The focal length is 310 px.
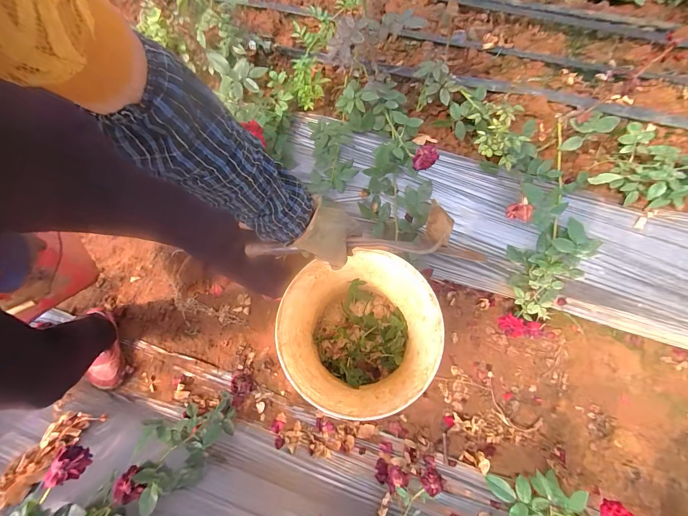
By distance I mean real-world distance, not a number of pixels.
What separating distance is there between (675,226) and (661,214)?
3.8 centimetres

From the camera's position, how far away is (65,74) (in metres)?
0.193

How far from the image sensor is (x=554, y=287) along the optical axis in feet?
2.642

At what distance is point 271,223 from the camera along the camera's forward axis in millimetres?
422

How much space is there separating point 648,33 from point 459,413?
1.153 metres

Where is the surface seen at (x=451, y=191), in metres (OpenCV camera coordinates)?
(0.273, -0.169, 0.788)

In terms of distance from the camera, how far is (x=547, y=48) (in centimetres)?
88.1

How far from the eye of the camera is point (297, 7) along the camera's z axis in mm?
905

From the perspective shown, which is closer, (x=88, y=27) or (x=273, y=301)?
(x=88, y=27)

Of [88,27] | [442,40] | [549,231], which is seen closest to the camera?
[88,27]

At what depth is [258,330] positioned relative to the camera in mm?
911

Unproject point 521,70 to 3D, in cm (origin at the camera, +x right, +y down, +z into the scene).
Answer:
(48.5, -51.3, 85.2)

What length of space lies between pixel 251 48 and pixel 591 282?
1108mm

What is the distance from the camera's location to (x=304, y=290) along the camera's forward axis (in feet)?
2.132

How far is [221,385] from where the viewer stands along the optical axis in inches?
33.75

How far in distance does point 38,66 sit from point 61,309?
1034 millimetres

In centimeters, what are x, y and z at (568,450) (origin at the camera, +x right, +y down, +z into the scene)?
(56.9, 48.7, 79.1)

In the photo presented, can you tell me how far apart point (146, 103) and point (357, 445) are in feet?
2.786

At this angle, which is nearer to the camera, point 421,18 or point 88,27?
point 88,27

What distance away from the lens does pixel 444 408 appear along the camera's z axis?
0.838 m

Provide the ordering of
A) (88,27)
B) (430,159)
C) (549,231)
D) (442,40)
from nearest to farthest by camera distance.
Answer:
(88,27) < (430,159) < (549,231) < (442,40)

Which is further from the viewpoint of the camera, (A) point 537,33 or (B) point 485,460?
(A) point 537,33

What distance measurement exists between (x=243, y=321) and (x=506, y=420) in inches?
30.27
